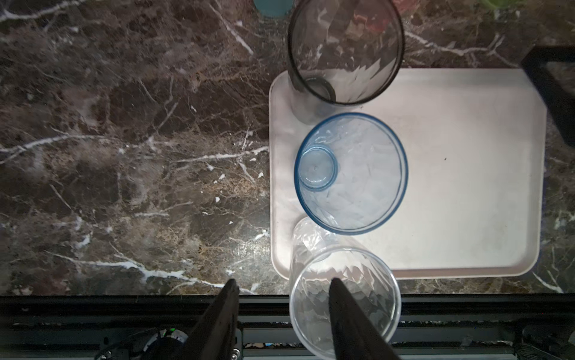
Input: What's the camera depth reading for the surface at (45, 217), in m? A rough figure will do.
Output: 0.28 m
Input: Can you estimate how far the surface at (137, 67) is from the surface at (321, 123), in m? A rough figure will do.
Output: 0.28 m
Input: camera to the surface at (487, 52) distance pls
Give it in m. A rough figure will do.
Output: 0.29 m
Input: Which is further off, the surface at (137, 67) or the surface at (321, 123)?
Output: the surface at (137, 67)
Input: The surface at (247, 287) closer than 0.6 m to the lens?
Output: yes
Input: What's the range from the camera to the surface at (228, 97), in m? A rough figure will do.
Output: 0.28 m
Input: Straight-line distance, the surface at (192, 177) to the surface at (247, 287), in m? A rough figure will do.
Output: 0.17 m
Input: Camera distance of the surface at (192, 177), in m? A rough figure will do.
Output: 0.29 m
